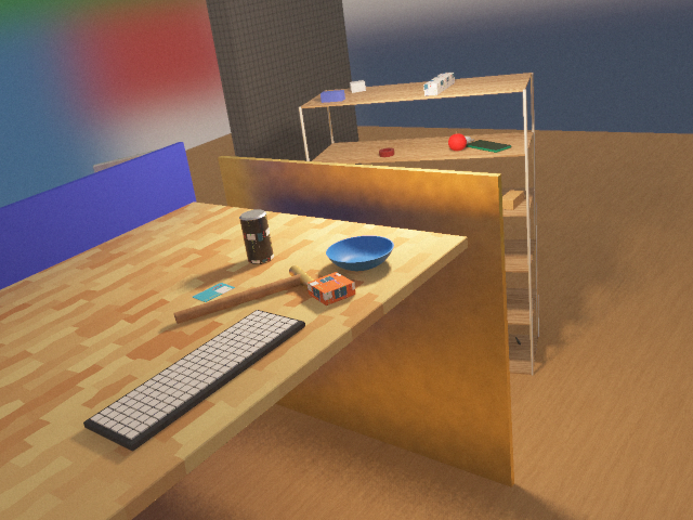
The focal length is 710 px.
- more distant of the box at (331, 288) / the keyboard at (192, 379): the box
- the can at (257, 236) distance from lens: 1.69 m
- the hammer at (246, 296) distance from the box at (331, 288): 0.19 m
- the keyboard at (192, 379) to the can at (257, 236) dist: 0.53 m
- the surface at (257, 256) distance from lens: 1.71 m
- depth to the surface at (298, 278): 1.57 m
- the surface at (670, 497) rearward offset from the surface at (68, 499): 1.07 m
